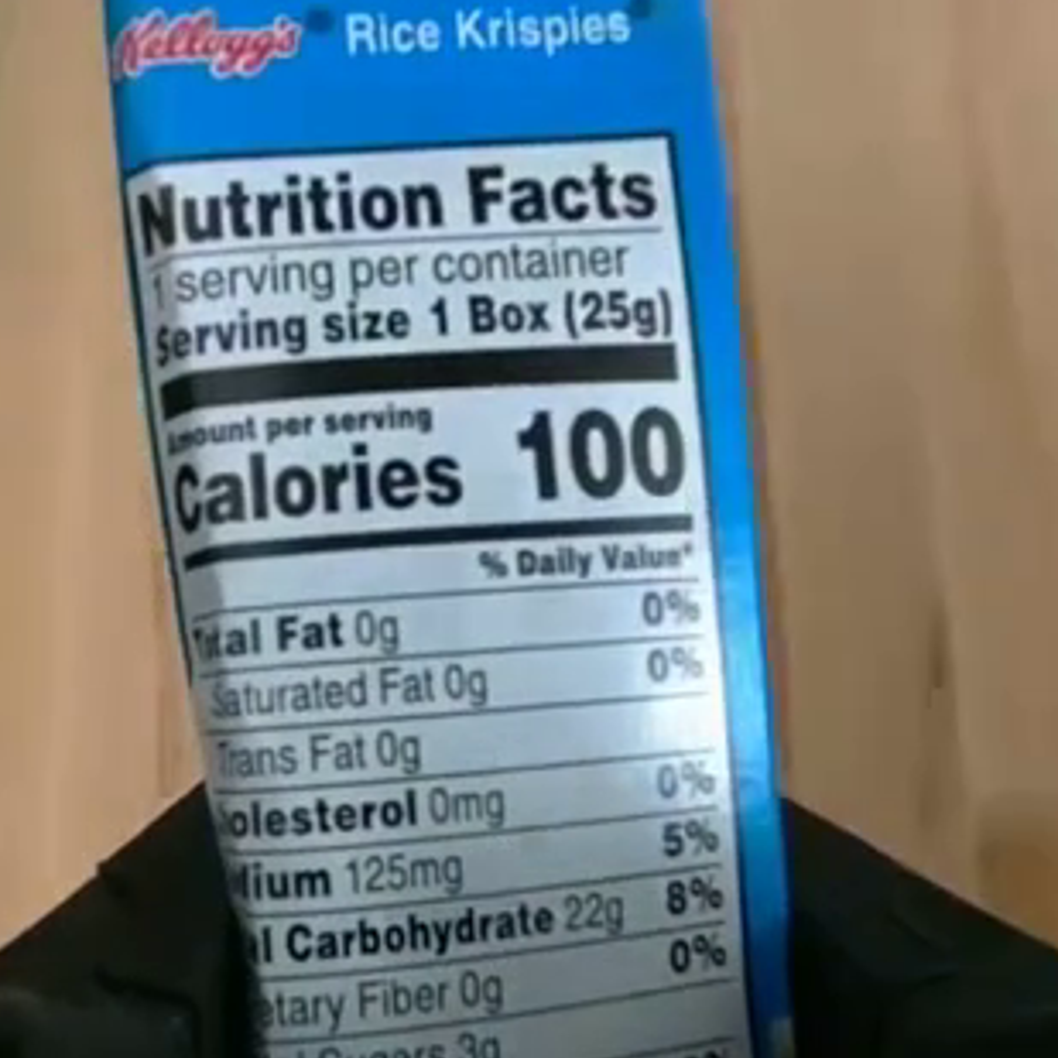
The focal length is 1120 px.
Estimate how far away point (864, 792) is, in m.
0.297
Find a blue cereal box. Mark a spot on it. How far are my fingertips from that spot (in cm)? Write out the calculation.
Where the fingertips would meet: pixel (489, 782), depth ~ 10.9 cm
Blue cereal box: pixel (426, 563), depth ~ 6.8 cm
Ahead = object depth - fingertip depth = 6.8 - 10.9 = -4.1 cm
Right of the fingertips ~ -0.8 cm
Down from the fingertips ~ -2.0 cm
Straight-line distance = sqrt(ahead**2 + right**2 + down**2) = sqrt((-4.1)**2 + (-0.8)**2 + (-2.0)**2) = 4.6 cm
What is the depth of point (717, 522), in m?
0.070
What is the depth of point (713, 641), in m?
0.069
